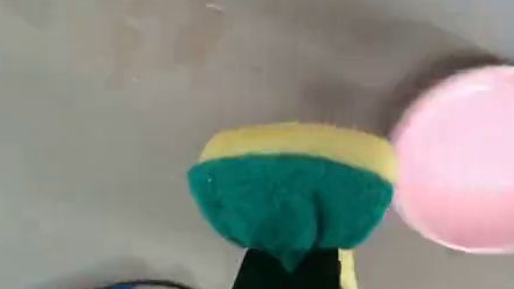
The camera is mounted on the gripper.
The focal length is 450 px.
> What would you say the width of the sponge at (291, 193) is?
0.062 m.
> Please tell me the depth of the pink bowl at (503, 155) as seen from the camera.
0.326 m.
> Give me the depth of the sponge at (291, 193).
0.136 m.
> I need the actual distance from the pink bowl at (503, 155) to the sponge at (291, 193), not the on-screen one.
0.237 m.
